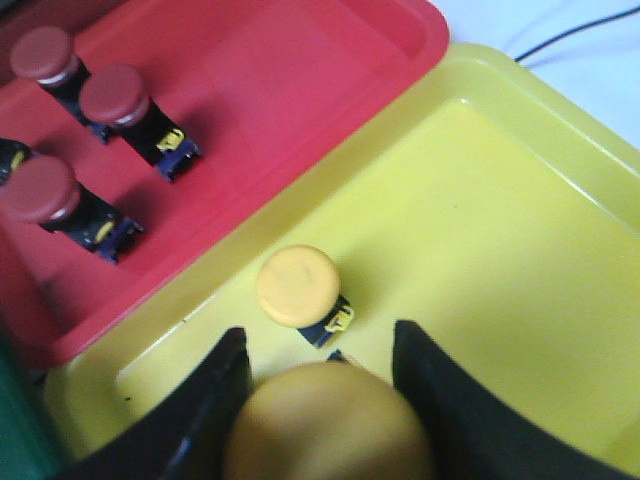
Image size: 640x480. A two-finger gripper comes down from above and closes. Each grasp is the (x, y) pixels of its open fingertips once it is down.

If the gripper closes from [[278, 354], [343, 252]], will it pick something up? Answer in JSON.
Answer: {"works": true}

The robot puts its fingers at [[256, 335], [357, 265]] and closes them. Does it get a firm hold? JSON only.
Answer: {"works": true}

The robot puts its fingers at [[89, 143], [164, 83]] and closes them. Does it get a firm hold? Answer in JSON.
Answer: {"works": true}

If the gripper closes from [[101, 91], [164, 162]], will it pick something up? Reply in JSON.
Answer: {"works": true}

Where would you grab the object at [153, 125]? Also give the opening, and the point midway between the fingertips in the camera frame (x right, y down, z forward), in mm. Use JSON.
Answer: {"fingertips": [[98, 156], [180, 96]], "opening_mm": 60, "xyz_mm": [-106, -61, 296]}

